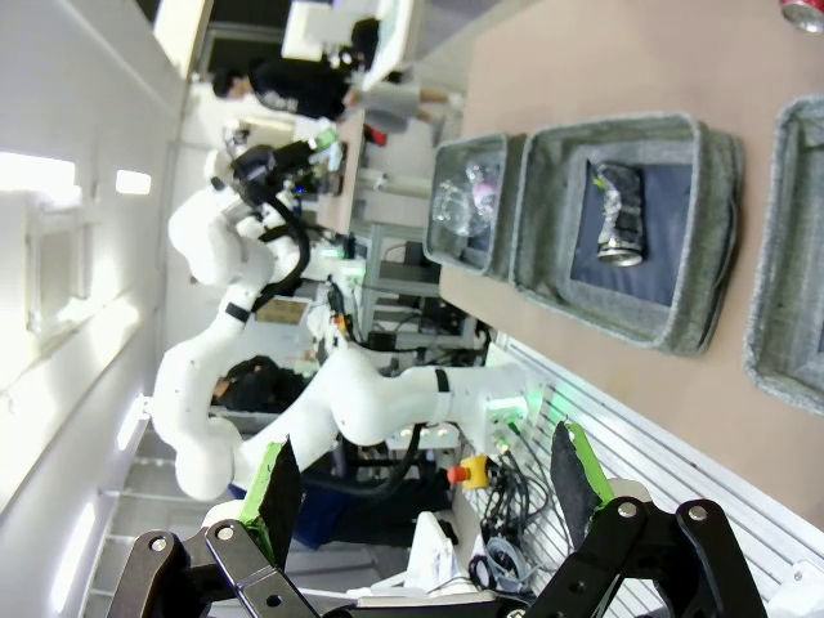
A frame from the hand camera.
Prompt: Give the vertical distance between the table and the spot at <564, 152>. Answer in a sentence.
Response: The spot at <564, 152> is 1.2 inches above the table.

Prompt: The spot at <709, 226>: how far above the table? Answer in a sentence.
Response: Measured up from the table, the spot at <709, 226> is at 1.7 inches.

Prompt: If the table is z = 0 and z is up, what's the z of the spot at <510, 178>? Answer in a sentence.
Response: Relative to the table, the height of the spot at <510, 178> is 2.9 inches.

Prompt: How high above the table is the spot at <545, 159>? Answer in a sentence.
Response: Measured up from the table, the spot at <545, 159> is at 2.2 inches.

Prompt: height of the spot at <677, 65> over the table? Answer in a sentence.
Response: Measured up from the table, the spot at <677, 65> is at 0.0 inches.

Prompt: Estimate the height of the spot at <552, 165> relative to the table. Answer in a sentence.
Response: Measured up from the table, the spot at <552, 165> is at 1.7 inches.

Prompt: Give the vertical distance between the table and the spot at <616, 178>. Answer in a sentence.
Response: Relative to the table, the height of the spot at <616, 178> is 1.6 inches.

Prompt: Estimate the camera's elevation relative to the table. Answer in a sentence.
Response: The lens's height over the table is 16.1 inches.

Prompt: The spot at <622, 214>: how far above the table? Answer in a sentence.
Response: Measured up from the table, the spot at <622, 214> is at 1.5 inches.

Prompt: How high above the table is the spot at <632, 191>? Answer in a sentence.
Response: The spot at <632, 191> is 0.9 inches above the table.

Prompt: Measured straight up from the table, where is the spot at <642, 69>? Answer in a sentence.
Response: Relative to the table, the height of the spot at <642, 69> is 0.0 inches.

